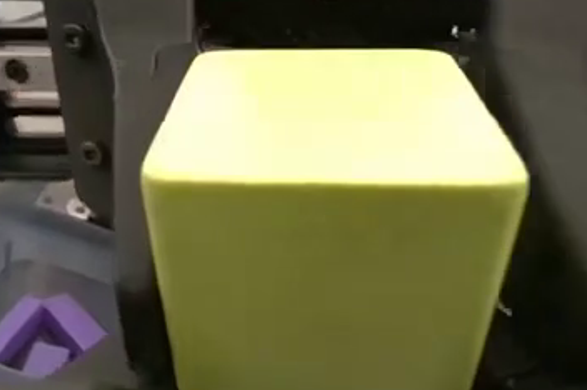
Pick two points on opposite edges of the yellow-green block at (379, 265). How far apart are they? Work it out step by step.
Actual span ≈ 3.4 cm
Edges: (157, 265), (504, 265)
Apparent span = 504 − 157 = 347 px
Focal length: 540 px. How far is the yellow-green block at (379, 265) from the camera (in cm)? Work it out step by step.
Depth = focal length × actual span / apparent span = 540 × 3.4 / 347 = 5.3 cm
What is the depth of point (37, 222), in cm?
47.0
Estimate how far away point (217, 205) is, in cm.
5.0
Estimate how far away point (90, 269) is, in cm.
46.1
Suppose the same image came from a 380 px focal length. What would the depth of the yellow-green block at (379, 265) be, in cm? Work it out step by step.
Depth = focal length × actual span / apparent span = 380 × 3.4 / 347 = 3.7 cm
